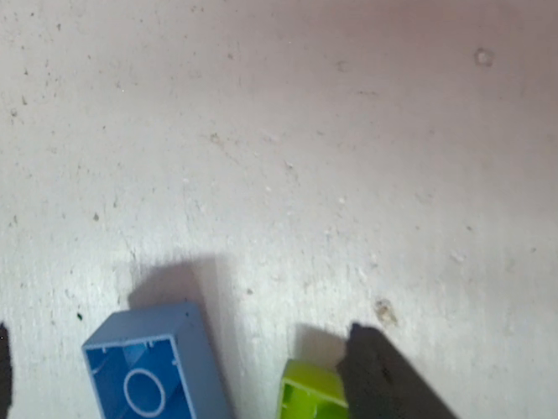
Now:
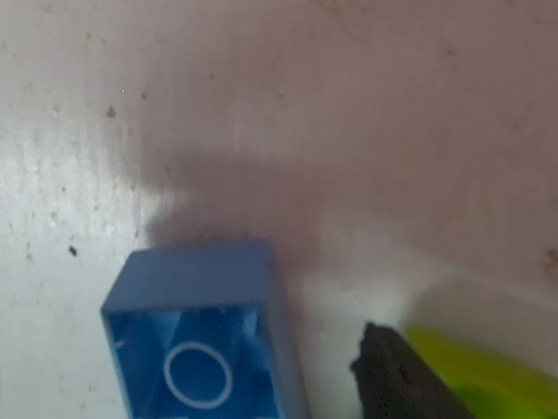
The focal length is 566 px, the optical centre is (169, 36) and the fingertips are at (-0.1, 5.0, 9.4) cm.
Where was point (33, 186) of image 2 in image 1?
[52, 271]
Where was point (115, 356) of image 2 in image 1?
[92, 379]
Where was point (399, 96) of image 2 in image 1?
[266, 198]
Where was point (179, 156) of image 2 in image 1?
[140, 245]
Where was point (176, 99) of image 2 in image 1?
[134, 206]
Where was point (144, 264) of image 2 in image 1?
[116, 319]
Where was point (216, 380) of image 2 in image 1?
[155, 396]
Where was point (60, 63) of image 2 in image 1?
[64, 185]
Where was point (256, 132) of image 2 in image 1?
[184, 226]
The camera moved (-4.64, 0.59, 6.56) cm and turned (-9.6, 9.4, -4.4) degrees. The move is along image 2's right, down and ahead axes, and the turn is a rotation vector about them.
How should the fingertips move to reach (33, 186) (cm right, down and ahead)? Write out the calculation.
In image 1: (52, 271)
Lens distortion: small
With the camera's turn undone = (52, 271) rotated by (9.6, -9.4, 4.4) degrees = (-55, 162)
Parallax in x = -55 - 33 = -88 px
Pixels from centre = -55 - 169 = -224 px
Depth = (focal length * move right - pixels from centre * move ahead) / parallax = (566 * (-4.64) - (-224) * 6.56) / (-88) = (-2626.24 - (-1469.44)) / (-88) = -1156.8 / (-88) = 13.1 cm
Right of the camera ≈ -3.2 cm
Down from the camera ≈ 3.3 cm
Offset = (right, down, depth) - fingertips = (-3.2, 3.3, 13.1) - (-0.1, 5.0, 9.4) = (-3.1, -1.7, 3.7) cm
Between the fingers? no
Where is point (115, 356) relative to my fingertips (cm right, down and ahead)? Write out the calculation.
In image 1: (92, 379)
Lens distortion: small
With the camera's turn undone = (92, 379) rotated by (9.6, -9.4, 4.4) degrees = (-17, 261)
Parallax in x = -17 - 115 = -132 px
Pixels from centre = -17 - 169 = -186 px
Depth = (focal length * move right - pixels from centre * move ahead) / parallax = (566 * (-4.64) - (-186) * 6.56) / (-132) = (-2626.24 - (-1220.16)) / (-132) = -1406.08 / (-132) = 10.7 cm
Right of the camera ≈ -1.0 cm
Down from the camera ≈ 5.7 cm
Offset = (right, down, depth) - fingertips = (-1.0, 5.7, 10.7) - (-0.1, 5.0, 9.4) = (-0.9, 0.7, 1.3) cm
Between the fingers? maybe
